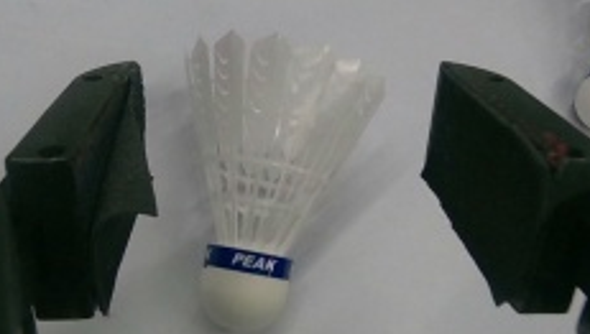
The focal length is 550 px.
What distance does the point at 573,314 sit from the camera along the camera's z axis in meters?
0.205

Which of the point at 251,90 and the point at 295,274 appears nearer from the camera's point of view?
the point at 251,90

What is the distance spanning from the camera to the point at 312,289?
0.595 ft

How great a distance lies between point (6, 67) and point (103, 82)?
10.7 centimetres

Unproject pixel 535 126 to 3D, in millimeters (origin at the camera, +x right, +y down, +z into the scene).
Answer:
(36, -6, 87)

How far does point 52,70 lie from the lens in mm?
184

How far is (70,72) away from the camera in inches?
7.31

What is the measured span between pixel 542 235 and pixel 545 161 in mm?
11

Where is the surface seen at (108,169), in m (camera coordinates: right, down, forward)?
(-0.031, 0.000, 0.089)

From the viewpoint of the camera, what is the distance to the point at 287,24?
0.220 meters

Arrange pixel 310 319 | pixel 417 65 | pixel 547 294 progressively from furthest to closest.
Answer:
pixel 417 65 > pixel 310 319 > pixel 547 294

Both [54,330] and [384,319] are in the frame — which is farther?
[384,319]

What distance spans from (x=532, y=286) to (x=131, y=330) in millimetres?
116

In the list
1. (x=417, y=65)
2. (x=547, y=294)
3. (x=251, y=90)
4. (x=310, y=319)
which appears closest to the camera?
(x=547, y=294)

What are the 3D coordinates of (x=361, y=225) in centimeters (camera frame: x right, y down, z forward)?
(2.3, 2.0, 19.5)

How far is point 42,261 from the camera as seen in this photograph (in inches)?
3.03

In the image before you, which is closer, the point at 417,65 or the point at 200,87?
the point at 200,87

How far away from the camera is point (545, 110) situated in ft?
0.302

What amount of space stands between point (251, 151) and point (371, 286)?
0.068 m

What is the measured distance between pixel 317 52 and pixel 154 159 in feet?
0.230

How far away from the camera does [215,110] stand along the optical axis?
152 millimetres

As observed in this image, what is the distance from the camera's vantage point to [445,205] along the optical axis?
0.106 m

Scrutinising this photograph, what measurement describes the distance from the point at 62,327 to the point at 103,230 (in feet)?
0.291
